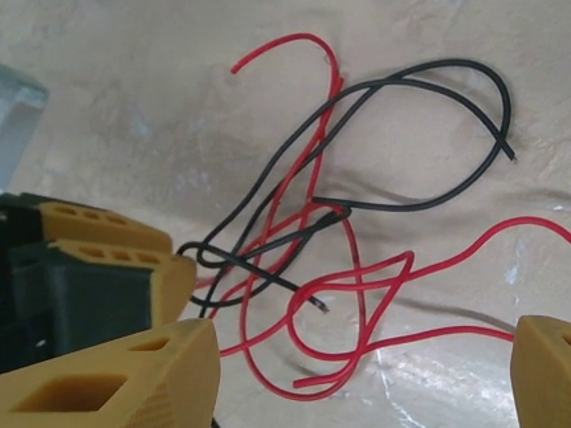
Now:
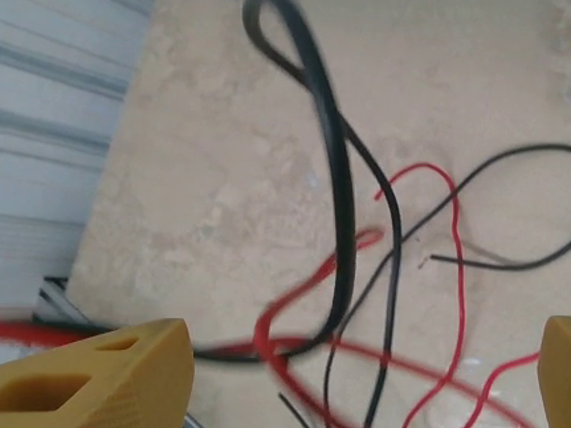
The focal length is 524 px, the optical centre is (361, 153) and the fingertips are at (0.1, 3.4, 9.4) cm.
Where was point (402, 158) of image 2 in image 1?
[231, 88]
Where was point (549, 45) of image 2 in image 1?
out of view
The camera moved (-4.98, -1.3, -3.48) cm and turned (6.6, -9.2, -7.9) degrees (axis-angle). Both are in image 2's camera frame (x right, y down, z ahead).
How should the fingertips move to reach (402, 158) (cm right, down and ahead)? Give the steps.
In image 1: (231, 88)
Lens distortion: small
With the camera's turn undone = (231, 88) rotated by (-6.6, 9.2, 7.9) degrees = (324, 139)
Shift in x = 324 − 402 = -78 px
Pixels from centre = 324 − 361 = -37 px
Depth = (focal length × move right − pixels from centre × move ahead) / shift = (524 × (-4.98) − (-37) × (-3.48)) / (-78) = (-2609.52 − 128.76) / (-78) = -2738.28 / (-78) = 35.1 cm
Right of the camera = (x − centre x) × depth / focal length = (402 − 361) × 35.1 / 524 = 2.7 cm
Down from the camera = (y − centre y) × depth / focal length = (158 − 153) × 35.1 / 524 = 0.3 cm
From the fingertips = (right, down, depth) − fingertips = (2.7, 0.3, 35.1) − (0.1, 3.4, 9.4) = (2.6, -3.1, 25.7) cm
Between the fingers? no
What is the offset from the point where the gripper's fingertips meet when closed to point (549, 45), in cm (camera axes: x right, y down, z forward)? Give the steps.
In image 1: out of view, so can't triangulate
Depth by eye ≈ 30.4 cm
Right of the camera = (x − centre x) × depth / focal length = (549 − 361) × 30.4 / 524 = 10.9 cm
Down from the camera = (y − centre y) × depth / focal length = (45 − 153) × 30.4 / 524 = -6.3 cm
From the fingertips = (right, down, depth) − fingertips = (10.9, -6.3, 30.4) − (0.1, 3.4, 9.4) = (10.8, -9.7, 21.0) cm
Between the fingers? no
